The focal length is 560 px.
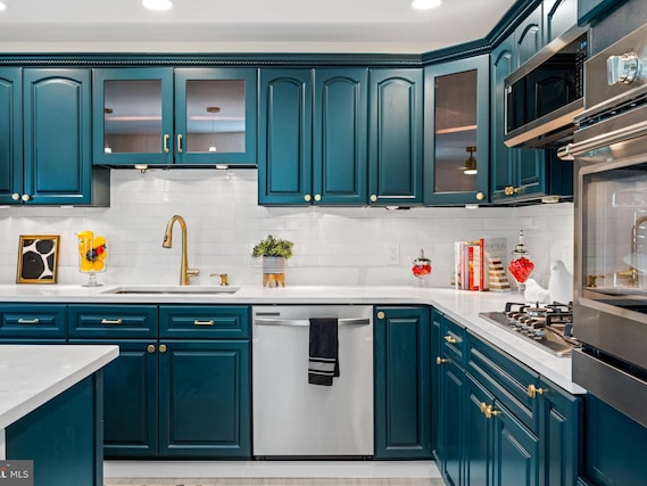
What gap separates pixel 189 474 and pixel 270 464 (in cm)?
44

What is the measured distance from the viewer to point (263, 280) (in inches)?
135

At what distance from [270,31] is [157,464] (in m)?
2.54

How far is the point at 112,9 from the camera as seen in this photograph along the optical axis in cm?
299

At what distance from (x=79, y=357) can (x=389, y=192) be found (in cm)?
213

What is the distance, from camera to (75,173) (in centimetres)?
330

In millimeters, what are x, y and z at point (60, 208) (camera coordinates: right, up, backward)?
(-1702, 221, -3604)

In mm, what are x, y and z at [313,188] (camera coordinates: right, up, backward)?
(-60, 319, -3263)

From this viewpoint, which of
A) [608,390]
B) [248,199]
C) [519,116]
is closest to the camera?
[608,390]

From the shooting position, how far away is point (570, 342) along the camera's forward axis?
170 centimetres

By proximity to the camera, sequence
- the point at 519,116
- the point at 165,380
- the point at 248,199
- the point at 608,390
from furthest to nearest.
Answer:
the point at 248,199, the point at 165,380, the point at 519,116, the point at 608,390

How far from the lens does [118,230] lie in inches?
142

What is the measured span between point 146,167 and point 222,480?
6.14 ft

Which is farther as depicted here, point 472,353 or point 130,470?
point 130,470

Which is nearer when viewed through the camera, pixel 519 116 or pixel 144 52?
pixel 519 116

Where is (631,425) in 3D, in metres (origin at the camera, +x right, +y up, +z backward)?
(0.61, -0.36, -1.11)

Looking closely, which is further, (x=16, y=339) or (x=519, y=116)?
(x=16, y=339)

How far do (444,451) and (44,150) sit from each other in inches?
110

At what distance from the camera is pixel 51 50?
11.5 feet

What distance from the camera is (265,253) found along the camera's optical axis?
3.36 metres

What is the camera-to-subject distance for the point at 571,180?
2.27m

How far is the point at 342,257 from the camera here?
359 centimetres

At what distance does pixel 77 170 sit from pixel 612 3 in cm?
299
